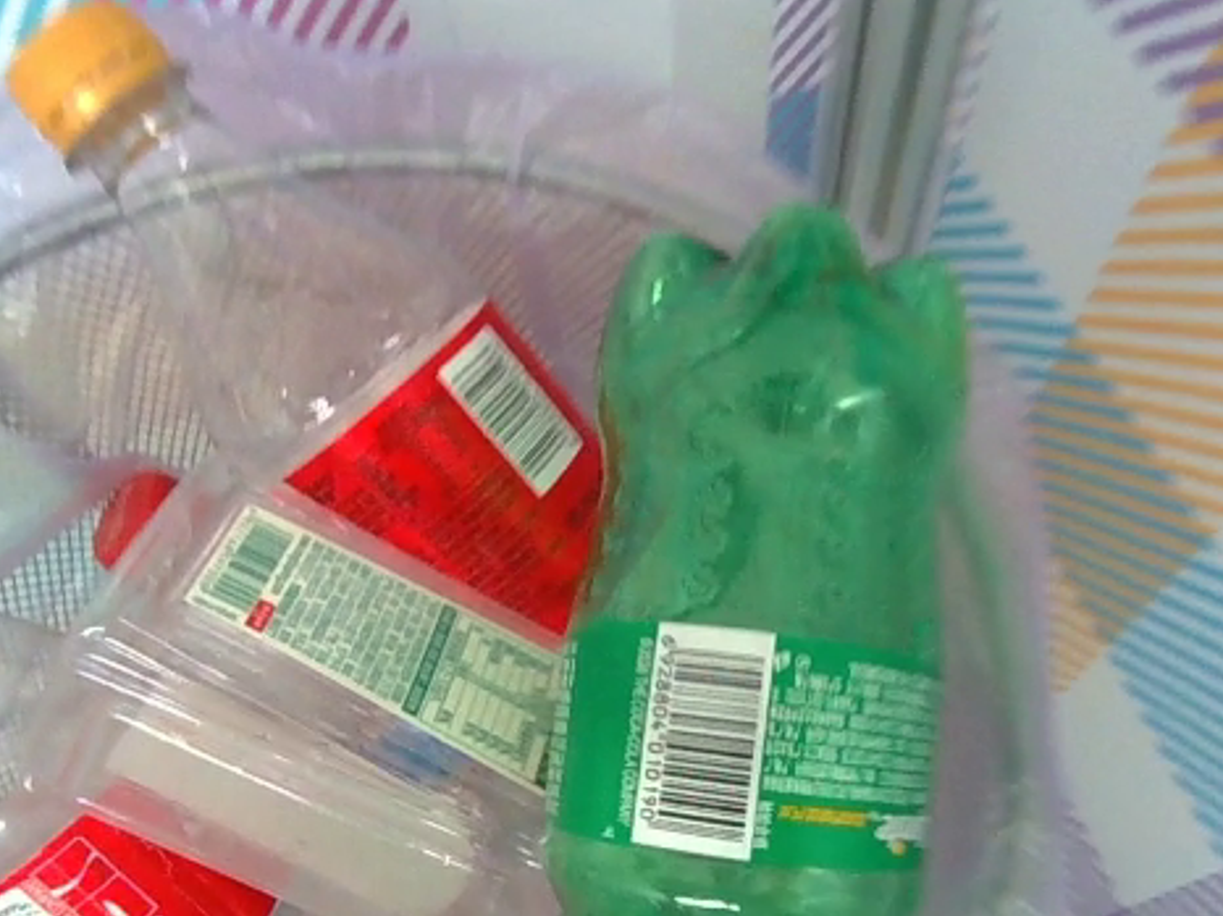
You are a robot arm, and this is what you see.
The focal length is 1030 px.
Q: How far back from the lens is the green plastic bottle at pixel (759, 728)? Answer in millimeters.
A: approximately 144 millimeters
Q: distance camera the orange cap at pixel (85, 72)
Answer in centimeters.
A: approximately 19.6 centimeters
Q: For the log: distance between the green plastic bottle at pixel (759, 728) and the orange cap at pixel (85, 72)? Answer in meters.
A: approximately 0.179 meters
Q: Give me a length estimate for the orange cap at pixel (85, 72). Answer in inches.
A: approximately 1.1 inches
